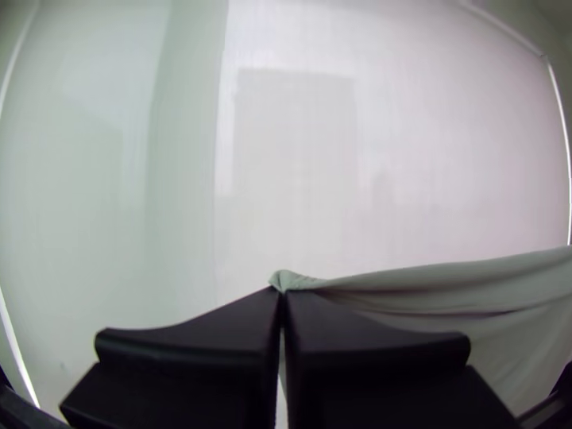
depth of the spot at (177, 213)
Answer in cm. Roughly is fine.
44 cm
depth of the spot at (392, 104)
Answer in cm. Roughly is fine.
49 cm
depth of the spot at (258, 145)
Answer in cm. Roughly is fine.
46 cm
